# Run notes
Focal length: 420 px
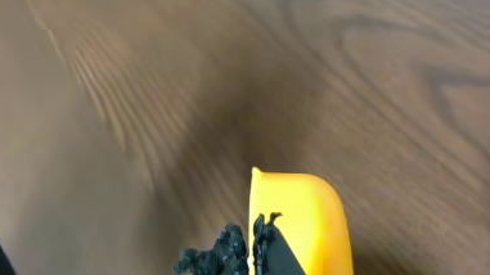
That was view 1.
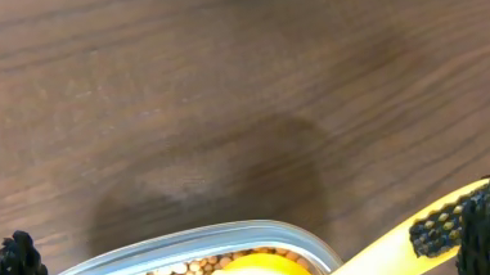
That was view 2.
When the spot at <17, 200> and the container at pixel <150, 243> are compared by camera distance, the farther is the spot at <17, 200>.
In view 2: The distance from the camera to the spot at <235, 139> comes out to 10.2 in.
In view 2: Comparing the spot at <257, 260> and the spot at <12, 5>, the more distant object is the spot at <12, 5>.
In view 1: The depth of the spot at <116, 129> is 19.3 in.
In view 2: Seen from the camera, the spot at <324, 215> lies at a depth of 10.2 in.
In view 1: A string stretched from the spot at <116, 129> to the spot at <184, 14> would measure 6.8 in.
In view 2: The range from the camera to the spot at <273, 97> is 10.2 in.
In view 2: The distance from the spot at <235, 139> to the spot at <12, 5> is 6.6 in.
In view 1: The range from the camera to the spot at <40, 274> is 17.3 in.
